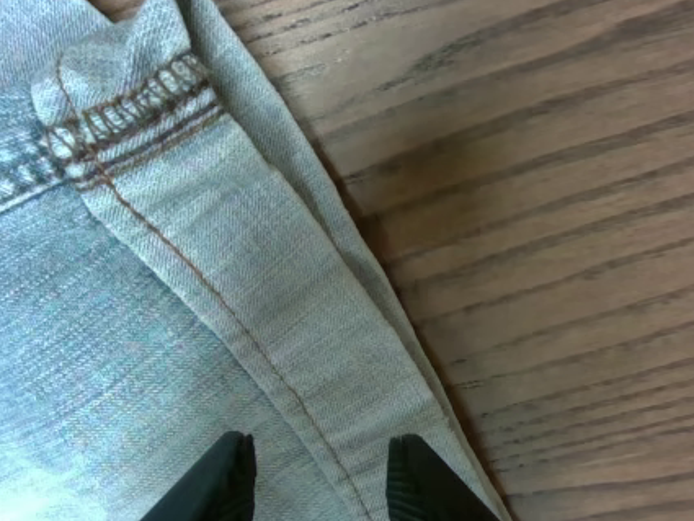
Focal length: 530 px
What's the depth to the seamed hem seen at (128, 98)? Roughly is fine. 12 centimeters
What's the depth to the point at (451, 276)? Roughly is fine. 13 centimeters
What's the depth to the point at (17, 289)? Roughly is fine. 13 centimeters
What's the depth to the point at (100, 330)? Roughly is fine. 13 centimeters
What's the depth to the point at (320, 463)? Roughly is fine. 14 centimeters
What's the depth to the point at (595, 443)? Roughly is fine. 14 centimeters
